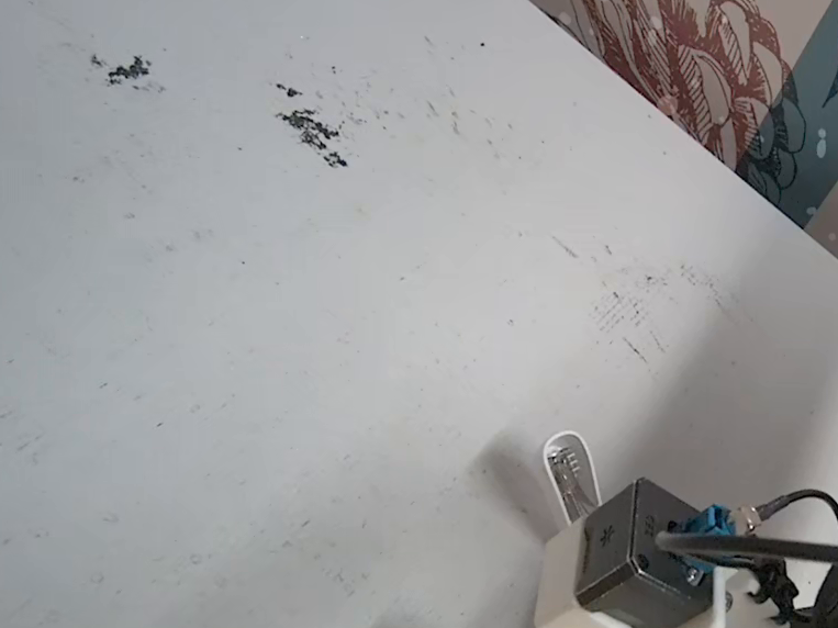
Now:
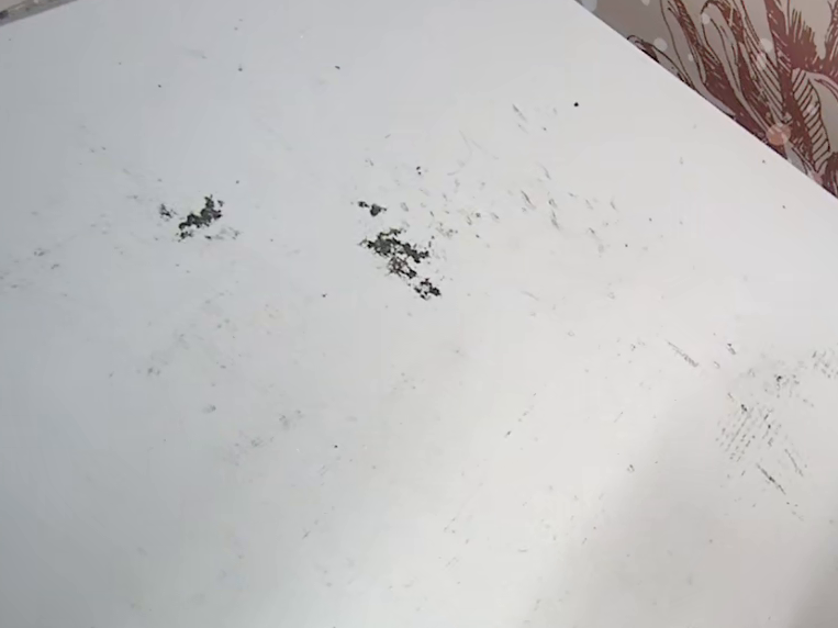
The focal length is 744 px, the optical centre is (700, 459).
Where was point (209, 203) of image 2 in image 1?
[137, 61]
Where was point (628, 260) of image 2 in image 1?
[520, 169]
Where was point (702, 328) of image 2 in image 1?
[583, 230]
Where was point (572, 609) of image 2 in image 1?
[449, 416]
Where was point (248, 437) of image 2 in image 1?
[163, 243]
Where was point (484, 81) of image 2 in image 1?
[399, 13]
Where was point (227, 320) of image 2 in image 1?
[149, 153]
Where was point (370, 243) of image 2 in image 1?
[285, 116]
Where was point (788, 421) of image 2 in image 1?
[654, 310]
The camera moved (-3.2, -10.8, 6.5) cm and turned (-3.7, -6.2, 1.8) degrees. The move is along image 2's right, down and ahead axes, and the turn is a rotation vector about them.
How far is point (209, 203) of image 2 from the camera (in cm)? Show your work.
Same point in image 1: (137, 61)
Lens distortion: small, but non-square pixels can throw off triangulation
Estimated depth ≈ 36.7 cm
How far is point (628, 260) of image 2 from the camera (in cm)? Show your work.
Same point in image 1: (520, 169)
Lens distortion: small, but non-square pixels can throw off triangulation
Estimated depth ≈ 45.6 cm
